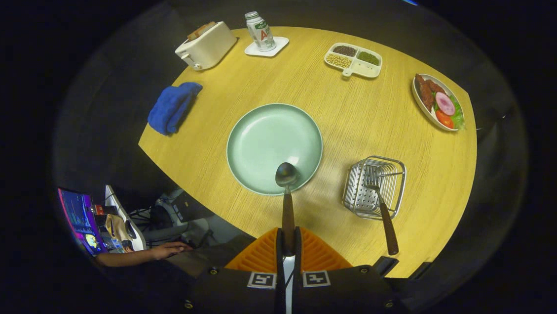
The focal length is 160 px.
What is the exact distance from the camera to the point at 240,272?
0.063 m

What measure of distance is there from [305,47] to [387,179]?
19.40 inches

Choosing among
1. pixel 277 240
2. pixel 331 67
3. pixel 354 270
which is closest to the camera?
pixel 354 270

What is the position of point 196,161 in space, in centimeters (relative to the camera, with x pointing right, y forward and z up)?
(-22.1, 39.5, -1.1)

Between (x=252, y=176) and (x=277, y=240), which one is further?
(x=252, y=176)

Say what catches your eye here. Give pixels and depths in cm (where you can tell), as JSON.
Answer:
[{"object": "fork", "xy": [383, 209], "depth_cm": 17.6}, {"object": "white coaster", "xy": [279, 44]}, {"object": "round wooden table", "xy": [311, 90], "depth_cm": 35.7}, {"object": "spoon", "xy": [286, 195]}, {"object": "plate", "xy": [256, 146], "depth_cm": 35.1}]

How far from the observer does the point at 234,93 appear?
41.4cm

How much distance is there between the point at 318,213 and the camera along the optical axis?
29.4 centimetres

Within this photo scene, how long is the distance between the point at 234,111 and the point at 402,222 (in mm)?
502

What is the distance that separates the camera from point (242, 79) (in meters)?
0.421

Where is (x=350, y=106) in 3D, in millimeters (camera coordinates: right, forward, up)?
(161, 325, 135)

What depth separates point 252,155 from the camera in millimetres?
349

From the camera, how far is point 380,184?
0.883 feet

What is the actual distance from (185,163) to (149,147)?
0.253m

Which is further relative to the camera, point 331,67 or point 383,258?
point 331,67

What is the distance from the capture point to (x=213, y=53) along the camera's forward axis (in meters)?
0.420

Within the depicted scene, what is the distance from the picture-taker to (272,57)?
0.420 m

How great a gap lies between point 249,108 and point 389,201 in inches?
15.77
